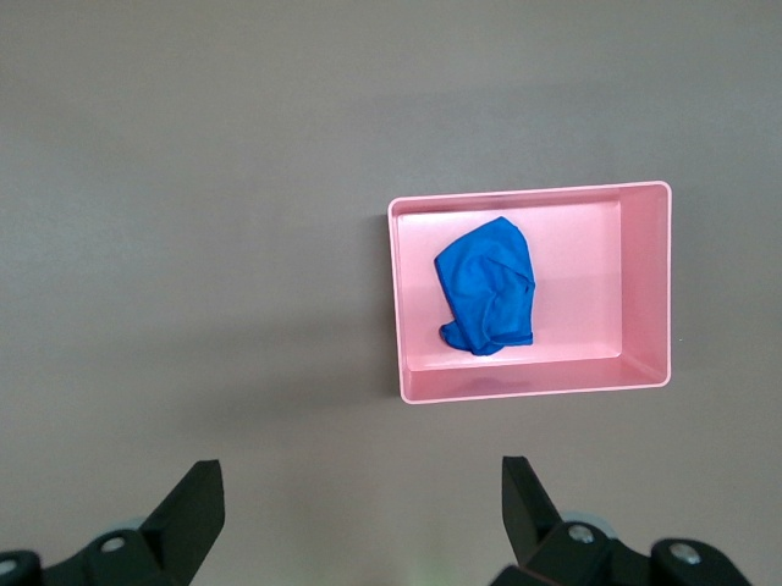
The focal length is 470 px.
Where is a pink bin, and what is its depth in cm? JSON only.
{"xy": [599, 238], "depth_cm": 62.9}
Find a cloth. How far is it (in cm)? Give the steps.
Position in the image: (484, 269)
Edges: (481, 226), (490, 353)
Size in the image = √((490 - 481)² + (353 - 226)²) = 127 px
Actual size ≈ 16.6 cm
Depth = focal length × actual size / size in the image = 470 × 16.6 / 127 = 61.4 cm
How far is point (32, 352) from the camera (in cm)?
64.9
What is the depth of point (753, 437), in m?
0.66
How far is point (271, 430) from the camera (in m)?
0.66
